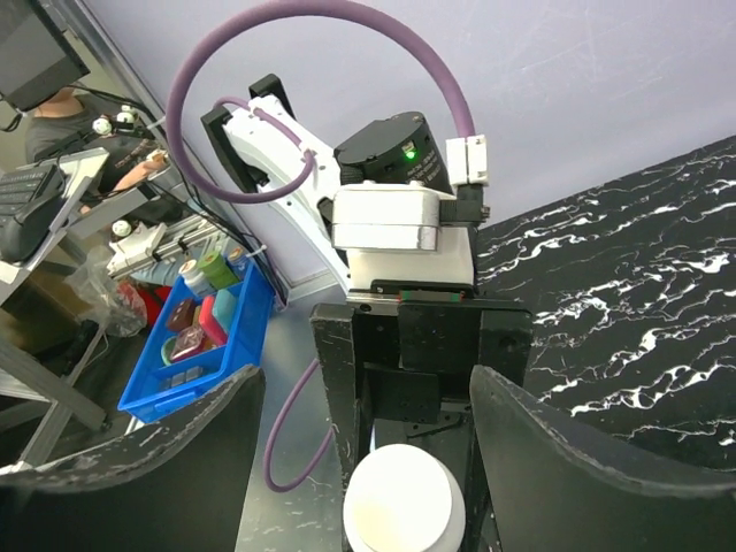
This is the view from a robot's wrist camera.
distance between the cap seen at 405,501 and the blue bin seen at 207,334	60 cm
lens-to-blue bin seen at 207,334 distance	69 cm
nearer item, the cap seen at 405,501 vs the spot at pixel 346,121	the cap seen at 405,501
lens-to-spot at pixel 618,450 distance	8 cm
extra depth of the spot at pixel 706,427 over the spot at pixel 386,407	15 cm
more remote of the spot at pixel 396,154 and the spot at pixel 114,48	the spot at pixel 114,48
